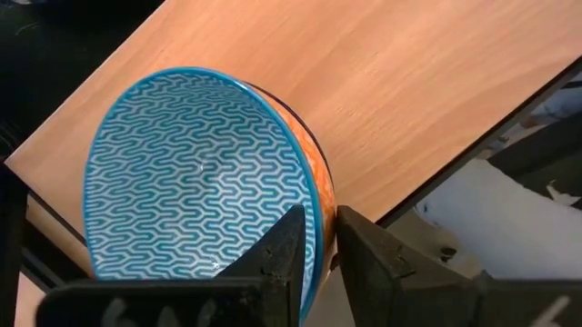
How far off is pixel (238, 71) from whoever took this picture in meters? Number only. 0.186
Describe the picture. A dark gripper holds the rim of a blue-and-white patterned bowl, with an orange rounded surface behind it, over a light wooden surface.
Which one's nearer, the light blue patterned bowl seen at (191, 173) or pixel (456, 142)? light blue patterned bowl seen at (191, 173)
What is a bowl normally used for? It is used for holding or serving food.
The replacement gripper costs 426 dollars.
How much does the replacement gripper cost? 426 dollars
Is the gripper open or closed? Mostly closed, gripping a rim
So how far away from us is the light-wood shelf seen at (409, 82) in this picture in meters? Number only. 0.181
